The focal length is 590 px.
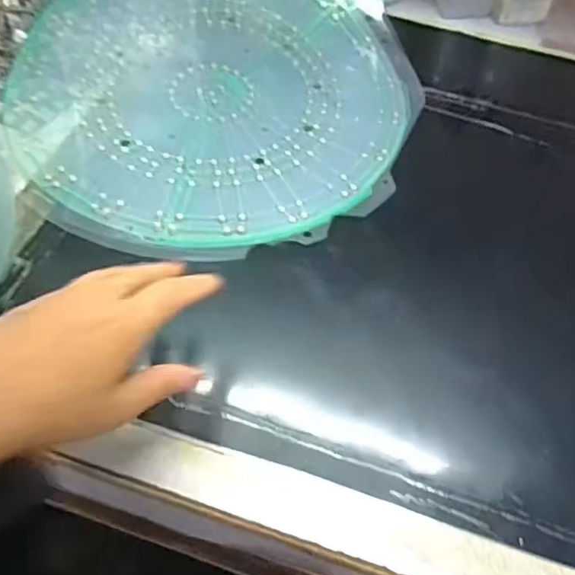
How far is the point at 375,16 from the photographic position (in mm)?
620

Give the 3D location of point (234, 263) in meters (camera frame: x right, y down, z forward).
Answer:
(-0.036, -0.012, 0.444)

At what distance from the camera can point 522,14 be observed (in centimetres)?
64.3

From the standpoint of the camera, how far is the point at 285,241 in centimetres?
46.1

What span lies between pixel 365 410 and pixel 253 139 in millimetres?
260

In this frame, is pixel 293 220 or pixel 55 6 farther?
pixel 55 6

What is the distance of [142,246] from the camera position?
1.490 feet

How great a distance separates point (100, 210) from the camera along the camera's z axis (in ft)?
1.552

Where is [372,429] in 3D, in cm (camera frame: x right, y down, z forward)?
(5.7, 9.7, 37.7)

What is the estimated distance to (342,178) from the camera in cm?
50.3

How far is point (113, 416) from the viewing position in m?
0.287

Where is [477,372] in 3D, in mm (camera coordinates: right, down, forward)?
(130, 60, 384)

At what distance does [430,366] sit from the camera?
392 millimetres

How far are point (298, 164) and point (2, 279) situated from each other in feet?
0.800

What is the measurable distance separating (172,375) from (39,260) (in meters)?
0.185

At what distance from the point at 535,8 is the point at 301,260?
1.295 feet

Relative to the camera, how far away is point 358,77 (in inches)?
23.12

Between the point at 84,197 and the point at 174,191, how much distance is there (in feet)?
0.219

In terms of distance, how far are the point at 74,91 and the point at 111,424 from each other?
0.373 metres

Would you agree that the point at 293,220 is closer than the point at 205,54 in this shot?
Yes
